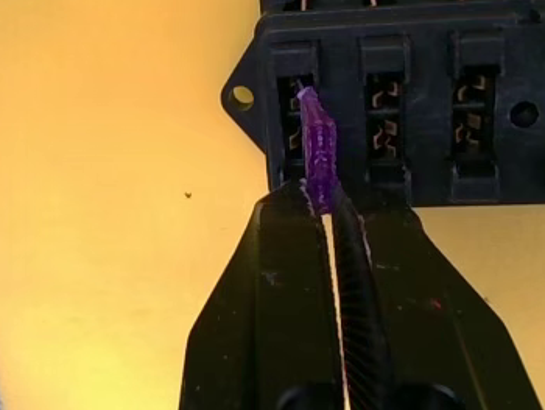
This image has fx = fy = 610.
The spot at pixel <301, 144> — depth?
Approx. 10.5 cm.

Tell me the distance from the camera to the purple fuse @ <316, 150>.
Approx. 9.7 cm.

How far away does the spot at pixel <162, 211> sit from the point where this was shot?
Approx. 14.0 cm.

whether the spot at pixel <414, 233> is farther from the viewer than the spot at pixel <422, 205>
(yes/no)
No.

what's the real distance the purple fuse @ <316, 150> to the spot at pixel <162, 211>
Approx. 5.5 cm.

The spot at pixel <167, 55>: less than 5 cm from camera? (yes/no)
No.

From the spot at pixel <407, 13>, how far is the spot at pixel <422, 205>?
Approx. 3.3 cm.

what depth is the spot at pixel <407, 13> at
Approx. 9.5 cm.

